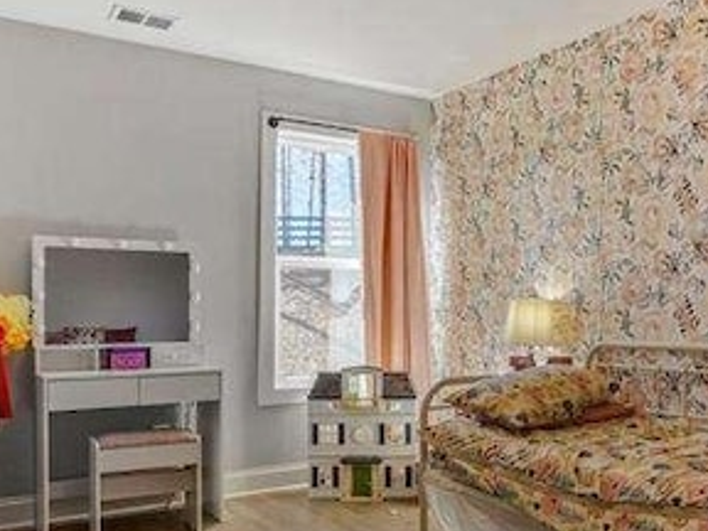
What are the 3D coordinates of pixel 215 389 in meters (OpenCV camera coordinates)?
(-0.65, 0.61, 3.95)

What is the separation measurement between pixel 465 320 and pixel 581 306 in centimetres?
102

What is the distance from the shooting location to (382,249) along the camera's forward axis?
477 cm

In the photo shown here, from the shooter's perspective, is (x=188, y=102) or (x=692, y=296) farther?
(x=188, y=102)

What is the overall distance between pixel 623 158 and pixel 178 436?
96.6 inches

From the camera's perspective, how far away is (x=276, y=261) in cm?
465

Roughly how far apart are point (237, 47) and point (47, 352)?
180 cm

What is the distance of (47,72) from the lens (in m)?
4.14

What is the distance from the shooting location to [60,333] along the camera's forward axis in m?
3.98

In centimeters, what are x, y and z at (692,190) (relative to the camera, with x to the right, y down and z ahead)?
(146, -32, 325)

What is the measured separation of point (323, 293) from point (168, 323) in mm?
970

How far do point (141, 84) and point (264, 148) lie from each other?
70 cm

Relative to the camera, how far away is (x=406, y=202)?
487cm

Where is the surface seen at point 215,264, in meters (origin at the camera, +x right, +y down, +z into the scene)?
(-0.73, 0.00, 4.47)

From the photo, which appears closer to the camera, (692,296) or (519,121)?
(692,296)

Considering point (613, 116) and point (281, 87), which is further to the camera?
point (281, 87)

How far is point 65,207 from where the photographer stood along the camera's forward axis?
13.6 ft

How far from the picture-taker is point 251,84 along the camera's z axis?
4.62 meters

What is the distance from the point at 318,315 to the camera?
4.79 meters

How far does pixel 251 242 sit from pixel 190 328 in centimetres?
62

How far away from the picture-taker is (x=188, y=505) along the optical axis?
3.85 m
